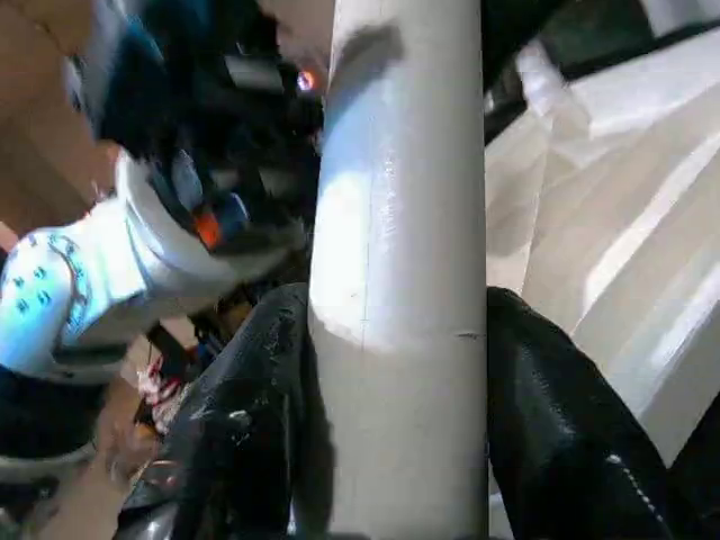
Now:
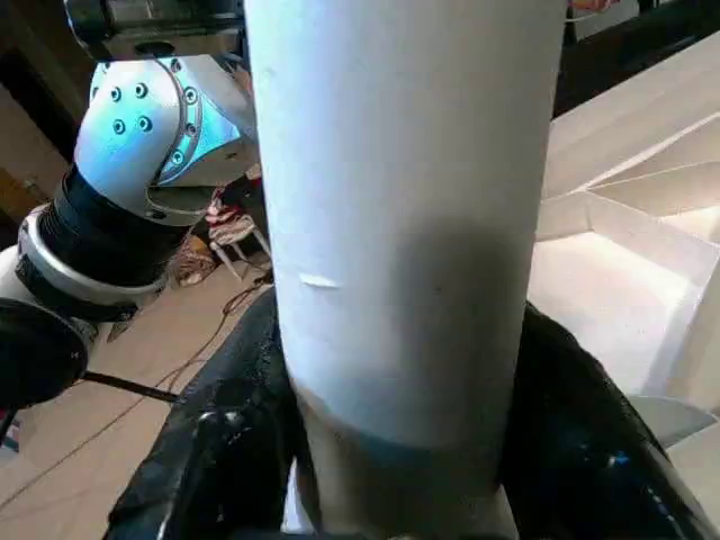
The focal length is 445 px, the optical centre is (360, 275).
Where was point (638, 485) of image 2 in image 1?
on the gripper
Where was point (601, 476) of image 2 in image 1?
on the gripper
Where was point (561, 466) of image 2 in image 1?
on the gripper
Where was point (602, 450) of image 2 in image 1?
on the gripper
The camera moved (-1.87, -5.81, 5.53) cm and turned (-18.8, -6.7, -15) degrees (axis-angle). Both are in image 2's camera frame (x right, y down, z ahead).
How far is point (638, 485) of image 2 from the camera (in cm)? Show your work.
In image 1: it moves with the camera, so can't triangulate
Depth: about 5.7 cm
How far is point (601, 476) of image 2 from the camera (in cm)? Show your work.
In image 1: it moves with the camera, so can't triangulate
Depth: about 6.1 cm
